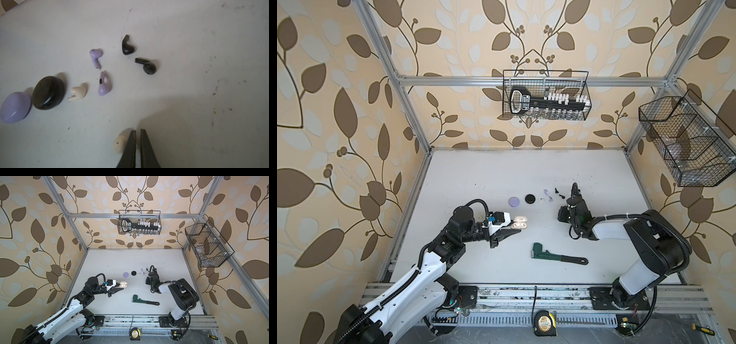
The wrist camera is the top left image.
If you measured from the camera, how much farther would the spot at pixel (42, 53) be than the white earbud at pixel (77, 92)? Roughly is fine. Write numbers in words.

Three inches

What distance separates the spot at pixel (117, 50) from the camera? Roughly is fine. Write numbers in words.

Six inches

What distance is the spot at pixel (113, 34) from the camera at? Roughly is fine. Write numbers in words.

Six inches

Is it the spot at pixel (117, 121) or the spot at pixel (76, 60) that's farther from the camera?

The spot at pixel (76, 60)

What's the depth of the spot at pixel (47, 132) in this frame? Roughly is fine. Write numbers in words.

Five inches

